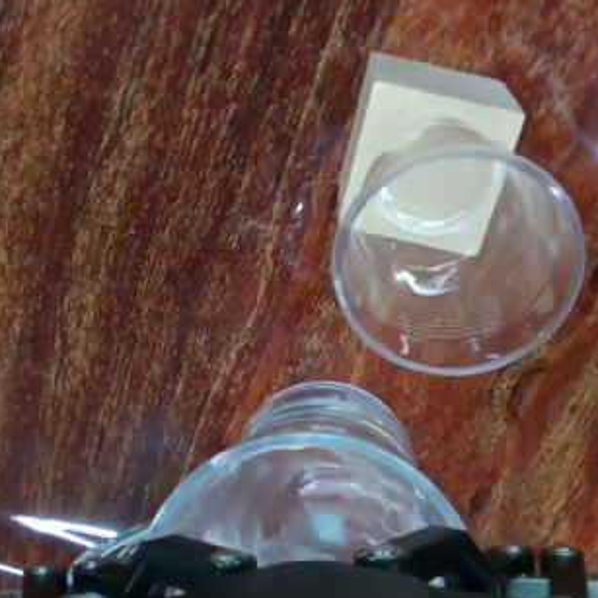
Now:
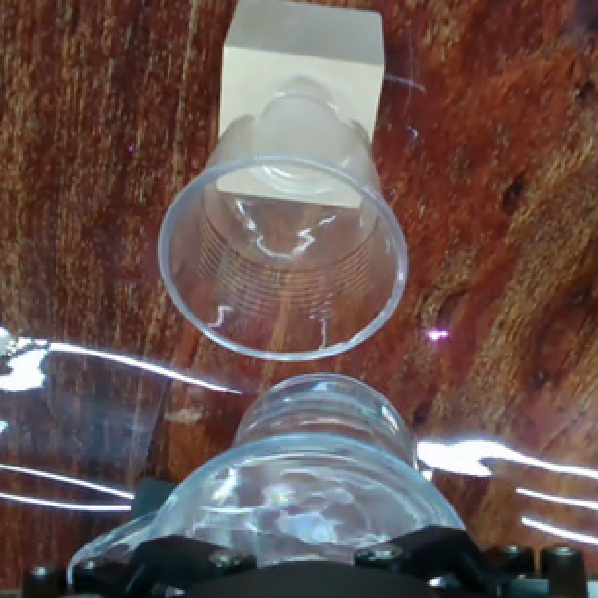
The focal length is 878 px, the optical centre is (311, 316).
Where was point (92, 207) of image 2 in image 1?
[183, 250]
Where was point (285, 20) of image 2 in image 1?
[420, 73]
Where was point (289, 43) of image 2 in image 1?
[433, 87]
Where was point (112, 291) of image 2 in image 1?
[183, 341]
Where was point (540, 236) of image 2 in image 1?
out of view
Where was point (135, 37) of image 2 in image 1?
[261, 83]
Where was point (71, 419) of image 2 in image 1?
[110, 481]
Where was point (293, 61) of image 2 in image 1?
[440, 101]
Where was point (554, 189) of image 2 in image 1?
out of view
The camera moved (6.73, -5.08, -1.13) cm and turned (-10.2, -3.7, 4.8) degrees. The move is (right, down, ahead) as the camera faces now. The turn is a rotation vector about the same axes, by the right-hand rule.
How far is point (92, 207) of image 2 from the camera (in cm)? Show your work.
Same point in image 1: (183, 250)
Lens distortion: small
Without the rotation = (183, 250) rotated by (10.2, 3.7, -4.8) degrees = (226, 99)
Disparity in x = 226 - 92 = 134 px
Pixels from centre = 226 - 311 = -85 px
Depth = (focal length · move right - pixels from centre · move ahead) / disparity = (878 · 6.73 - (-85) · (-1.13)) / 134 = (5908.94 - 96.05) / 134 = 5812.89 / 134 = 43.4 cm
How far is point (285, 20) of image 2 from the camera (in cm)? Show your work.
Same point in image 1: (420, 73)
Lens distortion: small
Without the rotation = (420, 73) rotated by (10.2, 3.7, -4.8) degrees = (459, -121)
Disparity in x = 459 - 285 = 174 px
Pixels from centre = 459 - 311 = 148 px
Depth = (focal length · move right - pixels from centre · move ahead) / disparity = (878 · 6.73 - 148 · (-1.13)) / 174 = (5908.94 - (-167.24)) / 174 = 6076.18 / 174 = 34.9 cm
